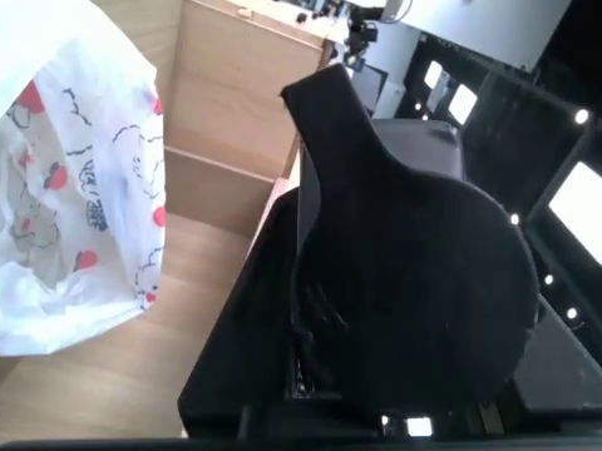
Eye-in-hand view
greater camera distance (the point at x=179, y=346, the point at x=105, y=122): The point at x=179, y=346.
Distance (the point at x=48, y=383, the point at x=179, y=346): 17 centimetres.
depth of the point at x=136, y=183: 43 centimetres.
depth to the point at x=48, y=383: 53 centimetres.
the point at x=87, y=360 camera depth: 57 centimetres.
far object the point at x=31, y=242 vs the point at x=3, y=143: The point at x=31, y=242.
